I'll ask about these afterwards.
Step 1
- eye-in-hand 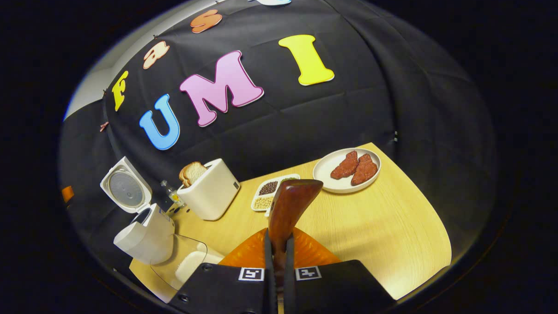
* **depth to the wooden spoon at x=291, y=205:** 9.1 cm
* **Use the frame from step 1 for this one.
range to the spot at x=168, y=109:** 59.2 cm
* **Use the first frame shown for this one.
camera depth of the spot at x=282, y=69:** 50.9 cm
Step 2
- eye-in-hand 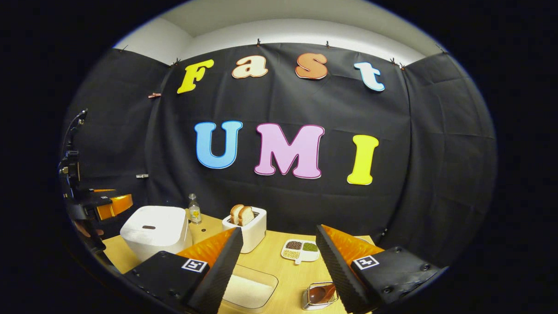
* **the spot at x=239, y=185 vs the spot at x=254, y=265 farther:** the spot at x=239, y=185
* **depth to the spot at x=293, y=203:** 76.9 cm
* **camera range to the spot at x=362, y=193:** 71.8 cm
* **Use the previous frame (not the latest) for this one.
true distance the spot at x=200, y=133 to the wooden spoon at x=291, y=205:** 70.8 cm
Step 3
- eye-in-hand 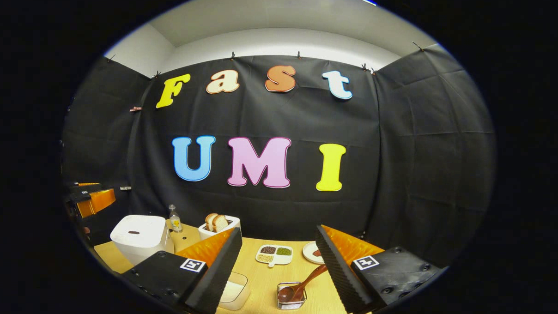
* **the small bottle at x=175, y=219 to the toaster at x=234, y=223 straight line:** 38.0 cm
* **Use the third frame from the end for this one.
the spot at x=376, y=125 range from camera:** 59.2 cm
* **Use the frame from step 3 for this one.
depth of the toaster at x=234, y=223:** 57.7 cm
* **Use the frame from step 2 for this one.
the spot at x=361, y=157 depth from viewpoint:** 71.8 cm
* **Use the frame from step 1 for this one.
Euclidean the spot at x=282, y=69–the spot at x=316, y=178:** 50.0 cm
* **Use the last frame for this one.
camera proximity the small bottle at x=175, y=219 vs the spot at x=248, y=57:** the small bottle at x=175, y=219
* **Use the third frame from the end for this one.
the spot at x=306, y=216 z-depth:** 31.7 cm
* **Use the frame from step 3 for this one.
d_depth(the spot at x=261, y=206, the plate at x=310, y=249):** 25.7 cm
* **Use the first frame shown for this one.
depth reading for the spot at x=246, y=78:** 53.1 cm
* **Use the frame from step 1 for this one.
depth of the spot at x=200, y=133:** 65.1 cm
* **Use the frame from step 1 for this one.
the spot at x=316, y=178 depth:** 40.7 cm
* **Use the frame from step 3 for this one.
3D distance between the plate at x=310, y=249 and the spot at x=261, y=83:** 108.6 cm
